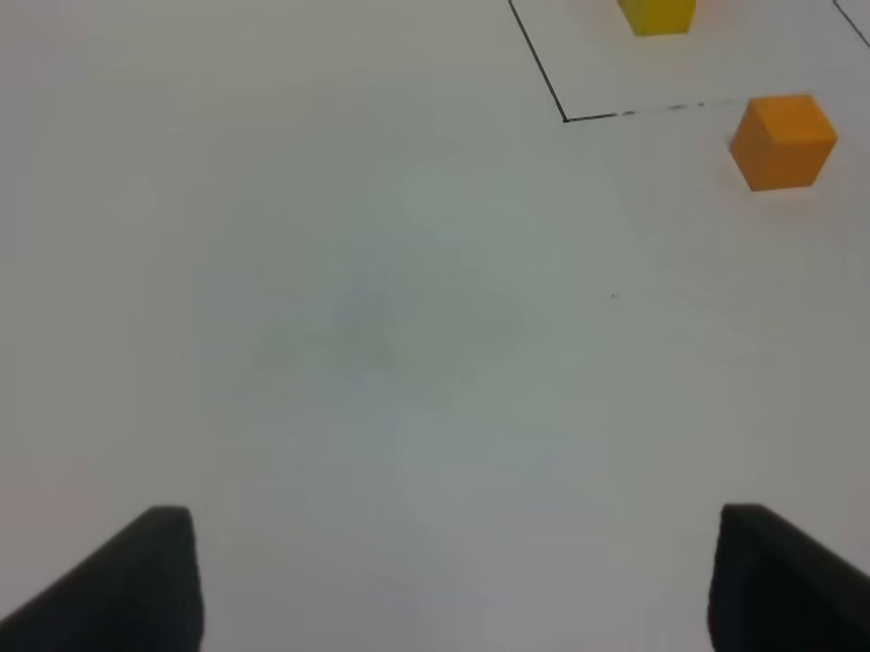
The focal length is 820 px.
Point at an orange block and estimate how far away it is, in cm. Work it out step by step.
Position in the image: (783, 143)
Edge pixels: (731, 146), (837, 137)
Size in pixels = √((837 - 731)² + (146 - 137)²) = 106 px
True size ≈ 5.9 cm
Depth = focal length · true size / size in pixels = 820 · 5.9 / 106 = 45.6 cm
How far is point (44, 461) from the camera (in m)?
0.388
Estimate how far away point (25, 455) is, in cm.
38.9
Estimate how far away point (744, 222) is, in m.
0.477
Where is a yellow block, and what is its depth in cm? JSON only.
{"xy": [672, 21], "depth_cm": 57.7}
